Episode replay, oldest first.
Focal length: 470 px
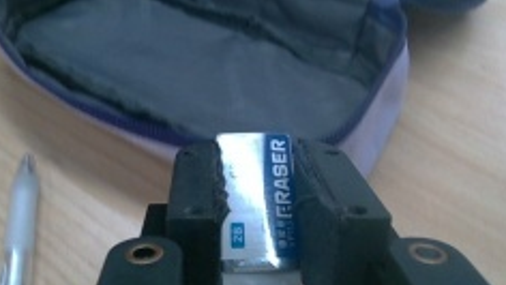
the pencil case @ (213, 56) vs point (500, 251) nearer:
Point (500, 251)
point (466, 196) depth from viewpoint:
20cm
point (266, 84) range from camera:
24cm
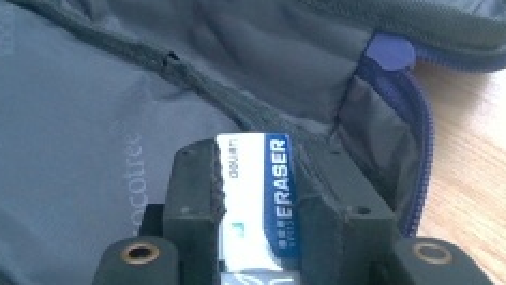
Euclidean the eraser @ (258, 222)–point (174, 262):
3cm
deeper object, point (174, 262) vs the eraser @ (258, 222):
The eraser @ (258, 222)
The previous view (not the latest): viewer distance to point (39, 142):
22cm
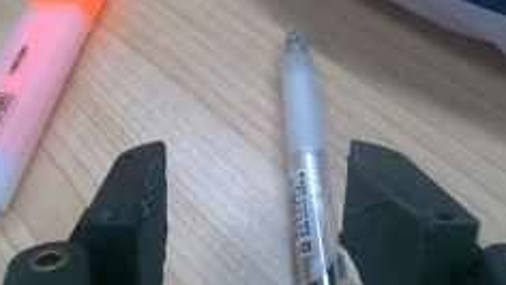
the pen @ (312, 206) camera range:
12cm
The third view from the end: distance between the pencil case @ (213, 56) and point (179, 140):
9cm
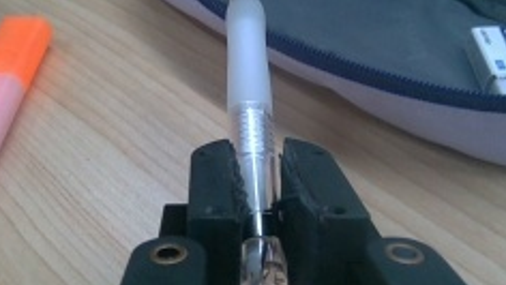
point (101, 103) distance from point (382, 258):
16cm
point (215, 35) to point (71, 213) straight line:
11cm
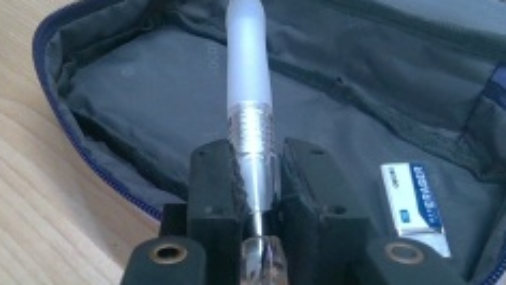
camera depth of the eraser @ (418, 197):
18cm
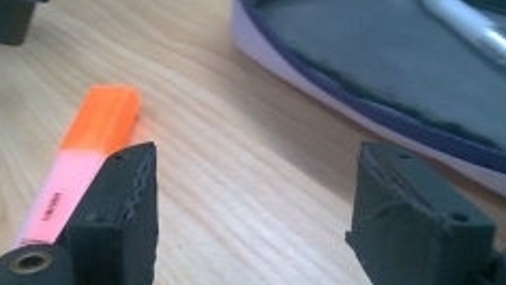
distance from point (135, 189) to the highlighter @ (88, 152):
11cm
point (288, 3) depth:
25cm
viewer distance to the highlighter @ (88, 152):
18cm
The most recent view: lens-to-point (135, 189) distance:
8cm
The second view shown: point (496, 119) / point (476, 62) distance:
5cm
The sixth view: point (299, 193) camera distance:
18cm
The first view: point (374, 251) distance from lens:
8cm
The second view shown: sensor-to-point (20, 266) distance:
12cm
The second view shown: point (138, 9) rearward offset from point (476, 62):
3cm
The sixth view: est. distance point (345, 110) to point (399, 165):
9cm
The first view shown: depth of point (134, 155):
22cm
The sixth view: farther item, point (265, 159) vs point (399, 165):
Point (265, 159)
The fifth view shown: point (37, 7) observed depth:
30cm
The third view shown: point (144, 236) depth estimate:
7cm
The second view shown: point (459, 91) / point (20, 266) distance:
16cm
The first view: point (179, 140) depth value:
17cm
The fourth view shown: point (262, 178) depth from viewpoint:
10cm
